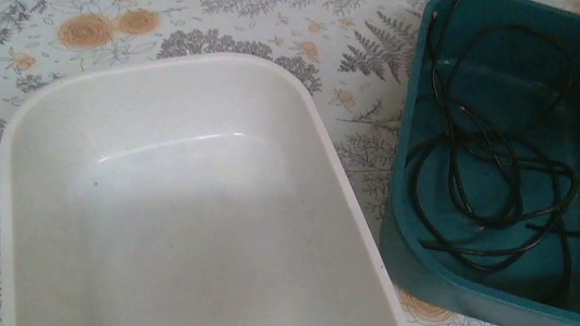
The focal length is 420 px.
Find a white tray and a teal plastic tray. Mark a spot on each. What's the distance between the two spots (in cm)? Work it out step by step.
White tray: at (187, 243), depth ~ 26.0 cm
Teal plastic tray: at (510, 78), depth ~ 35.6 cm
Difference in the image plane ~ 28.2 cm
Depth difference = 35.6 - 26.0 = 9.6 cm
Distance = sqrt(difference in the image plane**2 + depth difference**2) = sqrt(28.2**2 + 9.6**2) = 29.8 cm
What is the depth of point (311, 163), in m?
0.252
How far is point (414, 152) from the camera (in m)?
0.310
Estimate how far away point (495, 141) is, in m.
0.327
